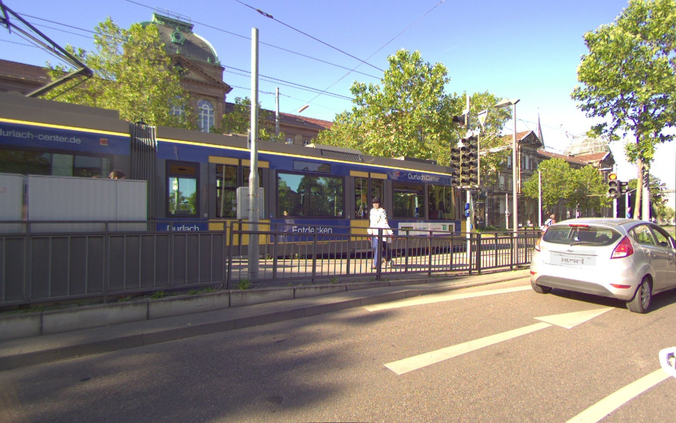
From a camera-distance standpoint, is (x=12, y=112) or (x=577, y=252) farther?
(x=12, y=112)

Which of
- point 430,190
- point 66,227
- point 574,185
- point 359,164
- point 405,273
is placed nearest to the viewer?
point 66,227

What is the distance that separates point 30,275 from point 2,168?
3.74 feet

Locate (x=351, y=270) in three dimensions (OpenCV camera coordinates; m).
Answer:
(0.24, 1.14, 7.22)

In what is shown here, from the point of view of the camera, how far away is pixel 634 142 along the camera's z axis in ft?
54.8

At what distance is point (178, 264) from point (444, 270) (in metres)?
5.36

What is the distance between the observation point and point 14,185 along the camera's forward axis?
3756mm

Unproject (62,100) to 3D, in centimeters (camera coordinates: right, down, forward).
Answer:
(-568, -222, 707)

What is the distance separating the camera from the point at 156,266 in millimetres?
4430

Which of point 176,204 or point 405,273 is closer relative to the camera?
point 405,273

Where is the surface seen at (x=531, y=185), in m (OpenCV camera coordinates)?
(36.75, -5.18, 66.89)

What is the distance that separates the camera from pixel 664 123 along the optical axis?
16370mm

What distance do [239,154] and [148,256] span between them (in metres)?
4.92

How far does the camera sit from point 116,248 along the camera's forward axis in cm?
415

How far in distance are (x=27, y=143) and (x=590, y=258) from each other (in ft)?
33.0

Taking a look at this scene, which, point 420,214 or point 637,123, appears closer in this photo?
point 420,214

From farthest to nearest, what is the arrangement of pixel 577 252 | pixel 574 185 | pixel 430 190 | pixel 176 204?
pixel 574 185 → pixel 430 190 → pixel 176 204 → pixel 577 252

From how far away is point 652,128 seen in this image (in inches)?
657

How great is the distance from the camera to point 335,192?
10.4 m

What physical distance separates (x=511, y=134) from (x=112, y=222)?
961cm

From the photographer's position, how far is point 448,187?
44.6 ft

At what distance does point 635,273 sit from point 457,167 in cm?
703

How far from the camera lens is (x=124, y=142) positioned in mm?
7456
